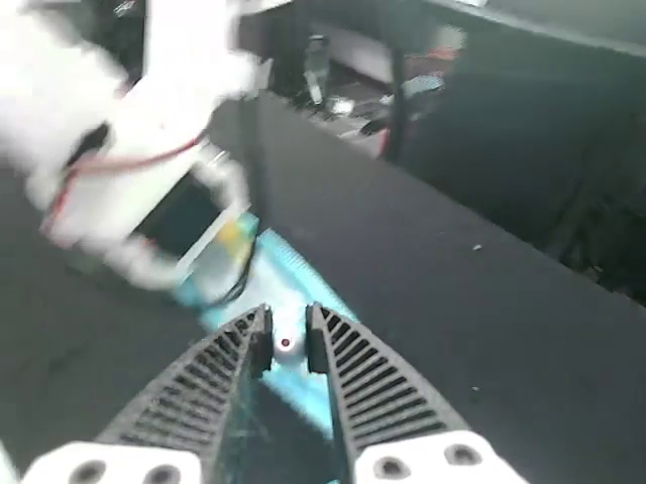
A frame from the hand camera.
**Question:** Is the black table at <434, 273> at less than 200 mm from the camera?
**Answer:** No.

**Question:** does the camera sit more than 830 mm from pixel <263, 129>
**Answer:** No.

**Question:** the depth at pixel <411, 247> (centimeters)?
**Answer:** 44.7 cm.

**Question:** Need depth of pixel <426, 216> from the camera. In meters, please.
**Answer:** 0.486 m.

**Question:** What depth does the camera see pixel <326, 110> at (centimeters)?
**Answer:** 215.4 cm.

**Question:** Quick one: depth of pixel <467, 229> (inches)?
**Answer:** 18.7 in.

